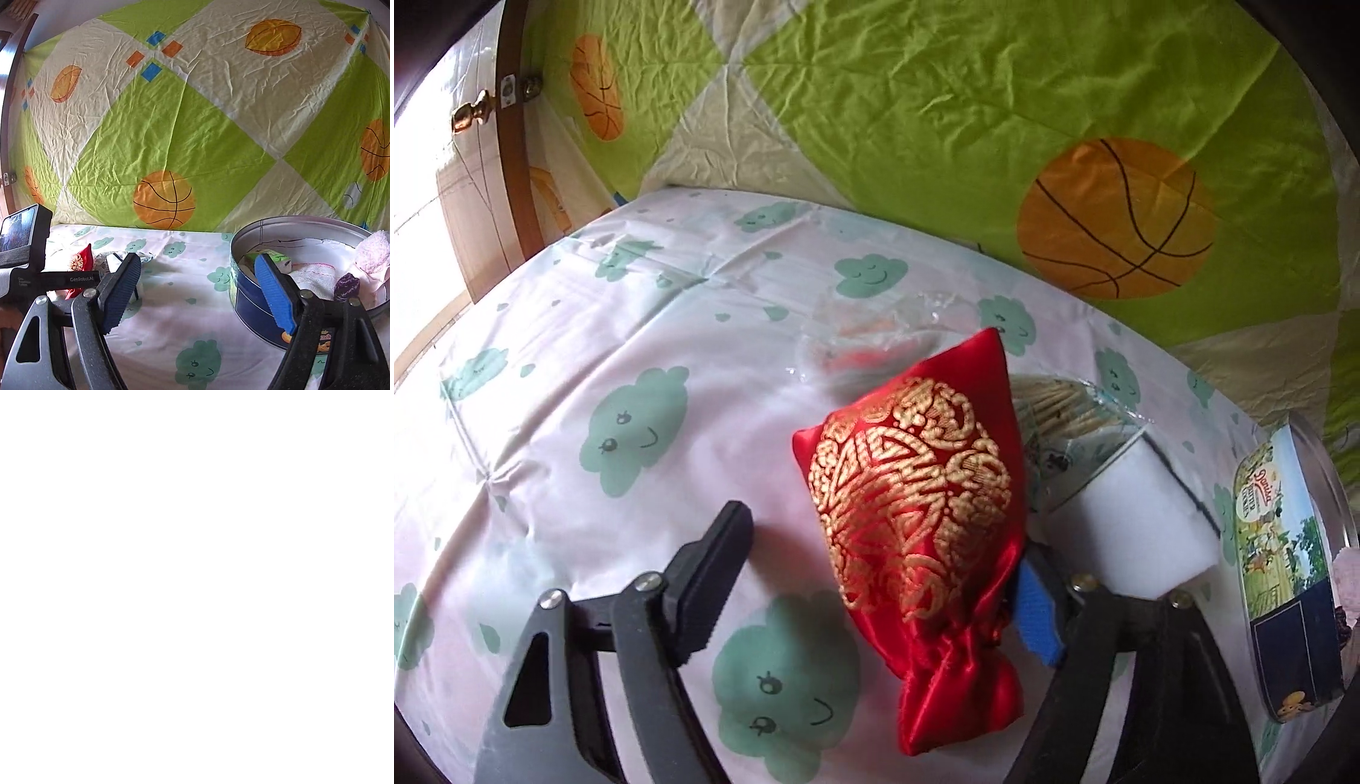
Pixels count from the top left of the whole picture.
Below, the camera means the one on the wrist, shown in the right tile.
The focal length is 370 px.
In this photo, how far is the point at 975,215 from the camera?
0.782 feet

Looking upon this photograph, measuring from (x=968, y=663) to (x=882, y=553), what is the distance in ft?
0.116

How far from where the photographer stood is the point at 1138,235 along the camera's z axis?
18.6cm

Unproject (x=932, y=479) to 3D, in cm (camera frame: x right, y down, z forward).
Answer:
(1.6, 1.6, 8.8)

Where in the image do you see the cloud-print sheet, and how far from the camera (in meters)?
[576, 338], 0.160 meters

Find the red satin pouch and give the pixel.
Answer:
(919, 513)

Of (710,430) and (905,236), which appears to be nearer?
(710,430)

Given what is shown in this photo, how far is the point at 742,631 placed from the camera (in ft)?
0.318

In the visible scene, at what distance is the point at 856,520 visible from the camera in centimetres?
9.1

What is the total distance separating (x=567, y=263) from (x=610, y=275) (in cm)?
6.7

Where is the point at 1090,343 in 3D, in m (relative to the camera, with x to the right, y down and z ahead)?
(0.167, -0.052, 0.235)

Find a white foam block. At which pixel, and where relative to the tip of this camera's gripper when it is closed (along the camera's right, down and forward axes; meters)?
[1143,530], offset (0.092, 0.005, -0.039)

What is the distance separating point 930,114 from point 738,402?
0.218m

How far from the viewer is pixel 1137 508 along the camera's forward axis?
0.093 m

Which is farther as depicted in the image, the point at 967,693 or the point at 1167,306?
the point at 1167,306

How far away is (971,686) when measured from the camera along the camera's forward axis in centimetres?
6.5

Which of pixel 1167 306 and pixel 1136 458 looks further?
pixel 1167 306

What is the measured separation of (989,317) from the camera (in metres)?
0.229

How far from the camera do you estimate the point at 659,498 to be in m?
0.118

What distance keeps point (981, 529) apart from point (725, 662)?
0.087 metres
